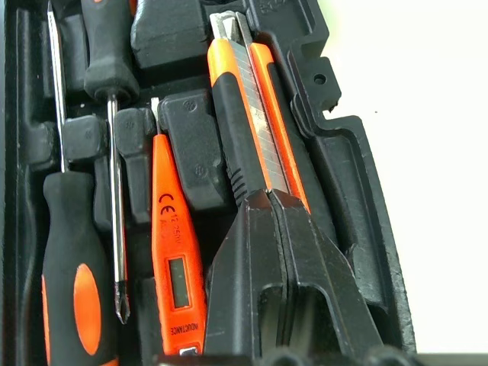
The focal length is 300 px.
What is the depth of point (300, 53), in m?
0.12
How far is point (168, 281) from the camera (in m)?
0.11
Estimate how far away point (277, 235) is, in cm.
7.0
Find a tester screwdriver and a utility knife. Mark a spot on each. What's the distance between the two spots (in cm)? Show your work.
Tester screwdriver: pixel (173, 252), depth: about 10.9 cm
Utility knife: pixel (245, 114), depth: about 11.5 cm
Offset across the image: about 5.8 cm
Depth offset = 11.5 - 10.9 = 0.6 cm
Straight-line distance = sqrt(offset across the image^2 + depth offset^2) = sqrt(5.8^2 + 0.6^2) = 5.8 cm
